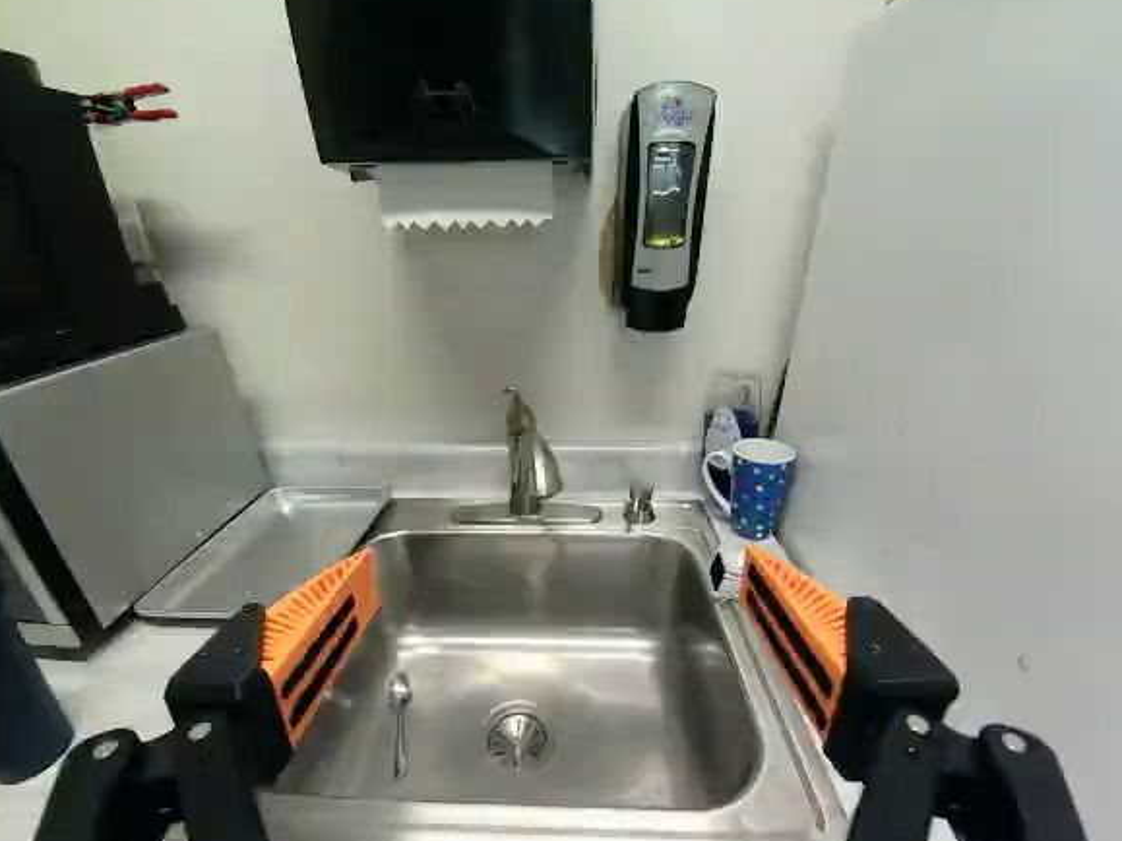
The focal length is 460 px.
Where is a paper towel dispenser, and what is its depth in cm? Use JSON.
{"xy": [442, 70], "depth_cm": 40.2}
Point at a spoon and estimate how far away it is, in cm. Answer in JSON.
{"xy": [398, 723], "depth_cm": 65.0}
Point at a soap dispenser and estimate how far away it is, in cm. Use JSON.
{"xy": [667, 204], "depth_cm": 54.9}
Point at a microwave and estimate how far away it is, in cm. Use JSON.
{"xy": [121, 466], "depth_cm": 51.6}
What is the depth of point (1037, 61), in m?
0.284
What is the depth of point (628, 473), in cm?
79.9
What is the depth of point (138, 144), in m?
0.618
